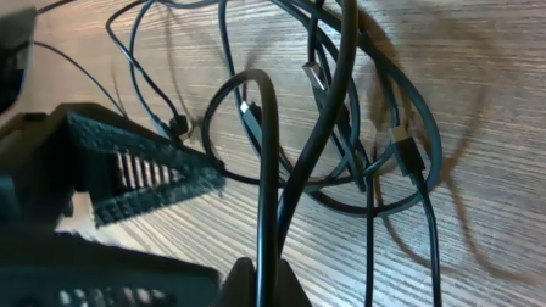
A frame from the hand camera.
- Give me the depth of the spot at <207, 188>. [cm] No need to be exact. Write numbers in words.
- twenty centimetres
- the depth at the spot at <190, 189>? [cm] No need to be exact. Write numbers in words.
- twenty centimetres
- I'm trying to tell which is farther from the camera, the spot at <113, 91> or the spot at <251, 51>.
- the spot at <113, 91>
- Now find how far the spot at <190, 189> is from the spot at <251, 51>. [cm] No need to be exact. Write numbers in words.
- ten centimetres
- distance from camera to the spot at <433, 267>? [cm] No need to be exact. Write numbers in words.
- nineteen centimetres
- What depth does the camera see the spot at <414, 247> at? [cm] No need to be exact. Write numbers in words.
- twenty centimetres
